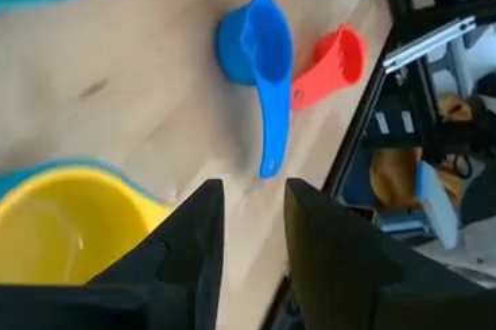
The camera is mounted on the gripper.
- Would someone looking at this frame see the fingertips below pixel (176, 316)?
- No
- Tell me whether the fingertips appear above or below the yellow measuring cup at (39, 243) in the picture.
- Above
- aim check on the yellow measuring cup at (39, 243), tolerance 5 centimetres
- No
